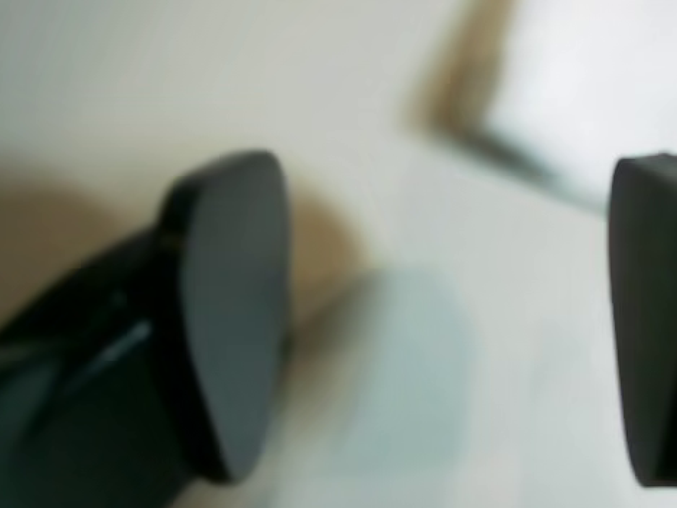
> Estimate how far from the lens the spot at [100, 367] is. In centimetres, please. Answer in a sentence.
Looking through the camera, the spot at [100, 367] is about 8.0 cm away.
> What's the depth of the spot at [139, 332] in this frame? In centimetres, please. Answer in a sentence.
From the lens, the spot at [139, 332] is about 8.5 cm away.
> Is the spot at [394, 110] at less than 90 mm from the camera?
Nope.
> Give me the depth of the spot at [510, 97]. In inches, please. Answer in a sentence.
The spot at [510, 97] sits 6.3 in from the camera.
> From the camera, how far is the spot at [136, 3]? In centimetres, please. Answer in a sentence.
The spot at [136, 3] appears at a camera distance of 15.9 cm.
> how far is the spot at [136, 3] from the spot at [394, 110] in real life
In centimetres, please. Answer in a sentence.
The straight-line distance between the spot at [394, 110] and the spot at [136, 3] is 5.4 cm.
